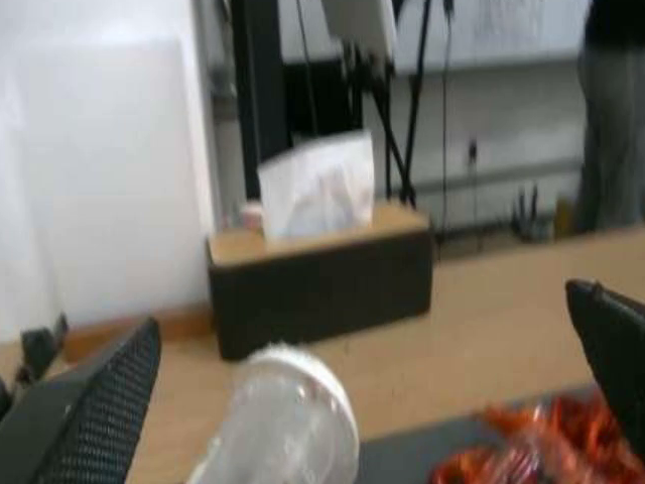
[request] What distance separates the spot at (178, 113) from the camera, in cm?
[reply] About 48.2 cm.
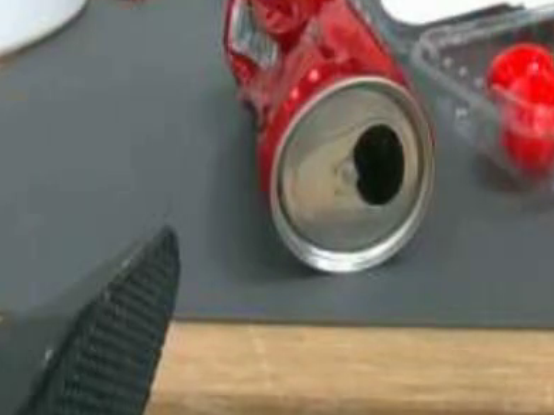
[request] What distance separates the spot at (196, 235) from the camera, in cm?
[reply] About 25.5 cm.
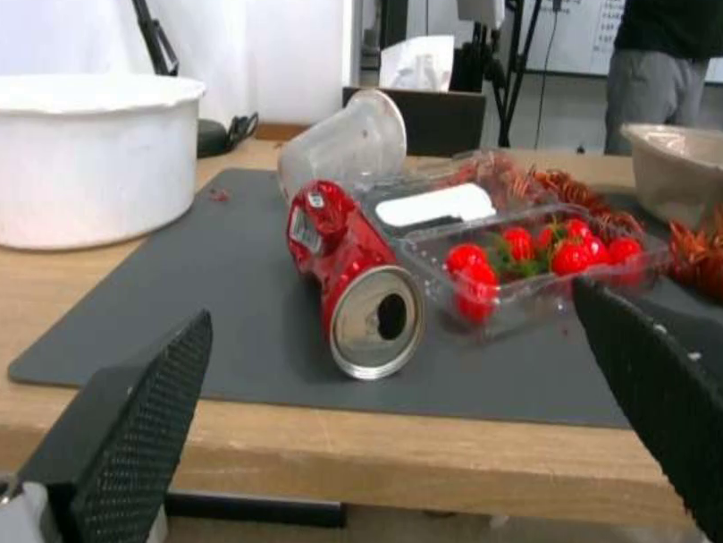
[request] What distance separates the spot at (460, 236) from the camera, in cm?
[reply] About 35.7 cm.
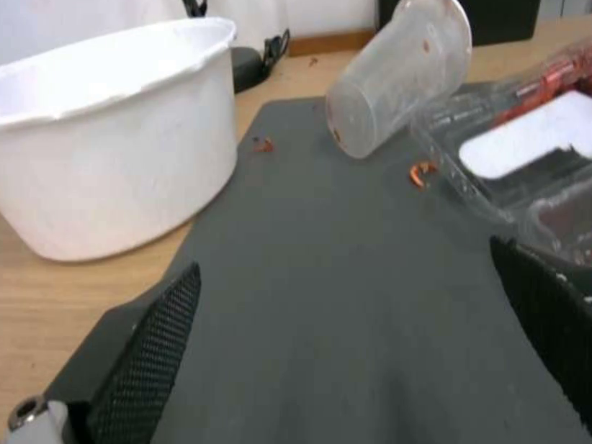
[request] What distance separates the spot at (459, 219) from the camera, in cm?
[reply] About 23.4 cm.
